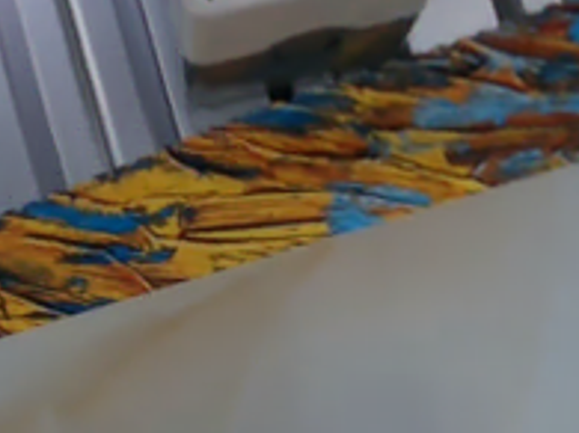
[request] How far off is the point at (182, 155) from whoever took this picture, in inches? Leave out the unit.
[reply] 17.3
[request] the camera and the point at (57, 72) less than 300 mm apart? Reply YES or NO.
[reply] NO.
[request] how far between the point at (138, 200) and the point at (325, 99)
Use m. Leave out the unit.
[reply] 0.070
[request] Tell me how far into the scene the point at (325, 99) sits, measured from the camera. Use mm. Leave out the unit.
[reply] 448
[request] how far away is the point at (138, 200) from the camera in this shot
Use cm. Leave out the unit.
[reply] 43.6
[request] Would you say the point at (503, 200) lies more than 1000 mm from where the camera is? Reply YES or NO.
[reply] NO.
